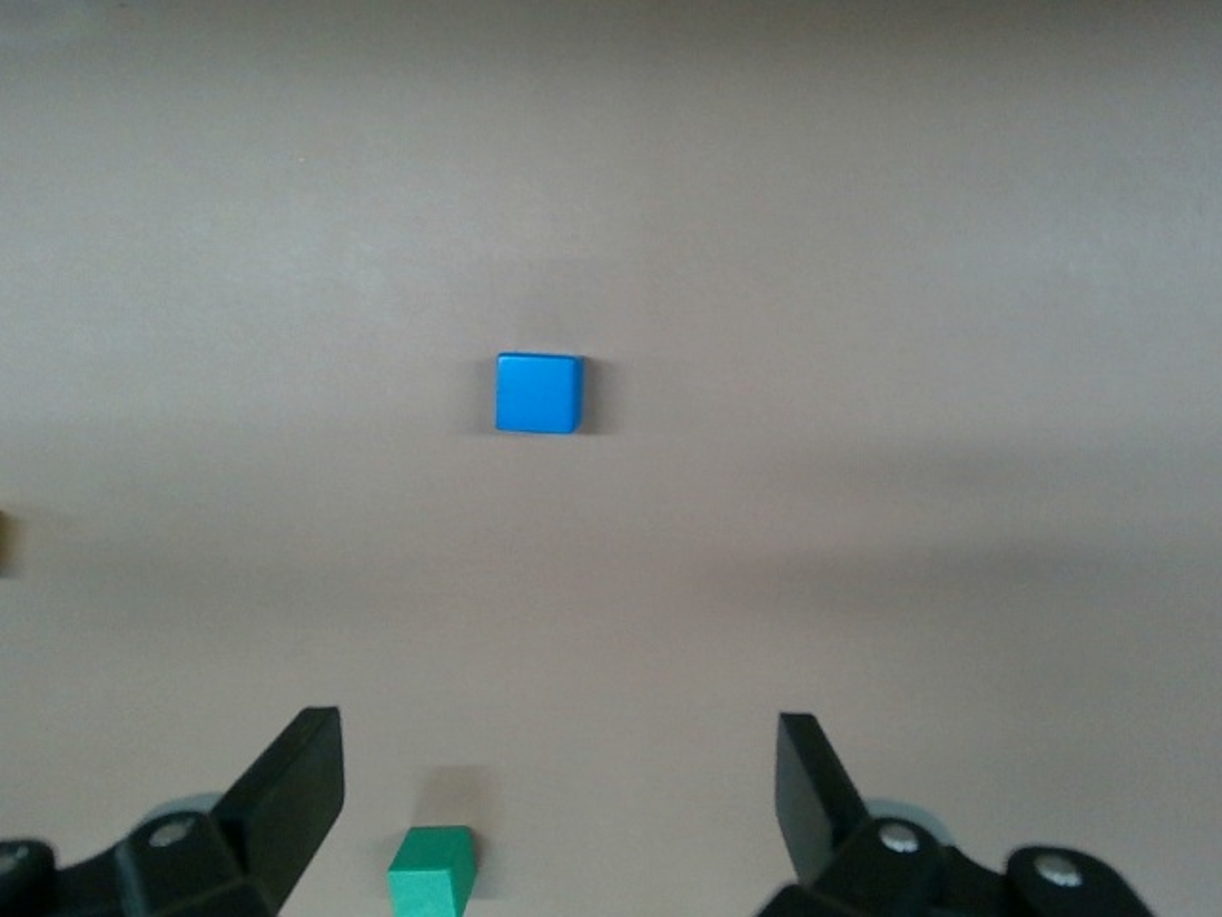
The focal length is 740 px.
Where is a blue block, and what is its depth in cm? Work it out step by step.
Pixel: (541, 386)
Endpoints: (497, 393), (581, 393)
Size in pixels = 581 - 497 = 84 px
Actual size ~ 5.2 cm
Depth = focal length * actual size / size in pixels = 740 * 5.2 / 84 = 45.8 cm
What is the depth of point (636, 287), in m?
0.495
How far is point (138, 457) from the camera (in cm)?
54.1
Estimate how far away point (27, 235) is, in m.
0.520
